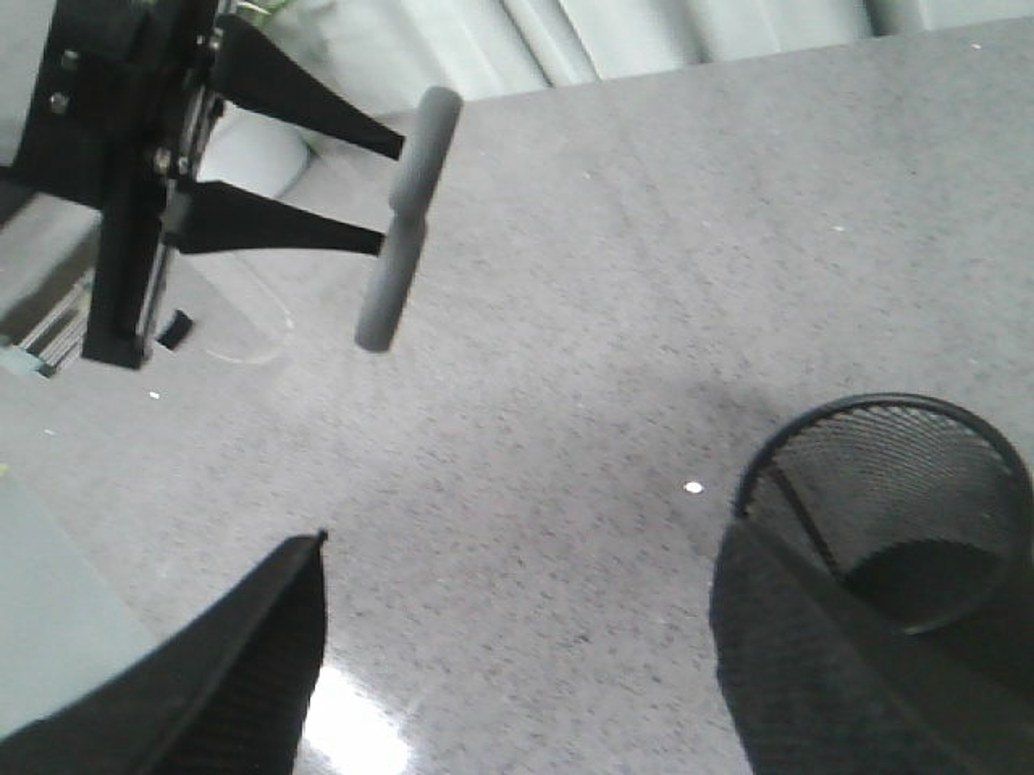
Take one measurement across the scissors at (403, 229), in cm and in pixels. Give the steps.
Actual span ≈ 8.3 cm
Endpoints: (369, 351), (443, 88)
Span in pixels = sqrt((443 - 369)^2 + (351 - 88)^2) = 273 px
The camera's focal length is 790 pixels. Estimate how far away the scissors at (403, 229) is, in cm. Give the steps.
Distance = focal length * actual span / span in pixels = 790 * 8.3 / 273 = 24.0 cm
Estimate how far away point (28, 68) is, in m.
0.24
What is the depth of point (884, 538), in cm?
32.2
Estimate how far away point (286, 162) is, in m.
1.09
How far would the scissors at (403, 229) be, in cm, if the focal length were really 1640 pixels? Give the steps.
Distance = focal length * actual span / span in pixels = 1640 * 8.3 / 273 = 49.9 cm
